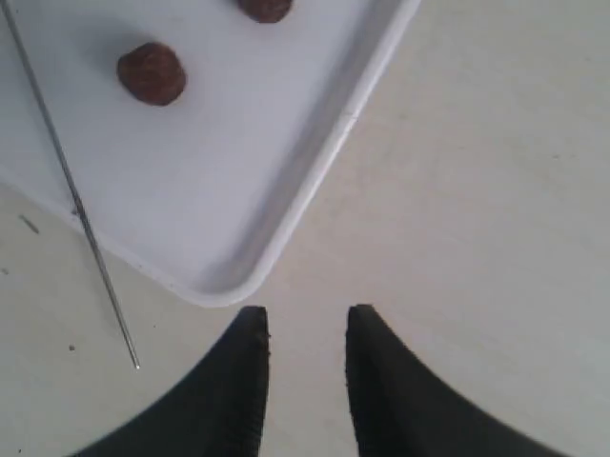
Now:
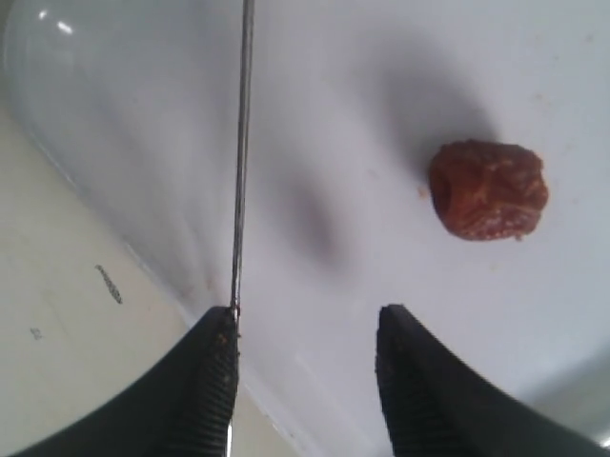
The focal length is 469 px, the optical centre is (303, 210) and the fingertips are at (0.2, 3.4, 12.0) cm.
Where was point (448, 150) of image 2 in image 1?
[122, 60]
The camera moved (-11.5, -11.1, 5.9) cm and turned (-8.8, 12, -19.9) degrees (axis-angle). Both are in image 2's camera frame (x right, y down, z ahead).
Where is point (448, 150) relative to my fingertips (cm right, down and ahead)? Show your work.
Same point in image 1: (122, 60)
Lens distortion: small
Corrected for the turn = (122, 60) rotated by (8.8, -12, 19.9) degrees = (70, -127)
Shift in x = 70 − 448 = -378 px
Pixels from centre = 70 − 303 = -233 px
Depth = (focal length × move right − pixels from centre × move ahead) ÷ shift = (469 × (-11.5) − (-233) × 5.9) ÷ (-378) = (-5393.5 − (-1374.7)) ÷ (-378) = -4018.8 ÷ (-378) = 10.6 cm
Right of the camera = (x − centre x) × depth ÷ focal length = (448 − 303) × 10.6 ÷ 469 = 3.3 cm
Down from the camera = (y − centre y) × depth ÷ focal length = (150 − 210) × 10.6 ÷ 469 = -1.4 cm
From the fingertips = (right, down, depth) − fingertips = (3.3, -1.4, 10.6) − (0.2, 3.4, 12.0) = (3.1, -4.8, -1.4) cm
Between the fingers? no
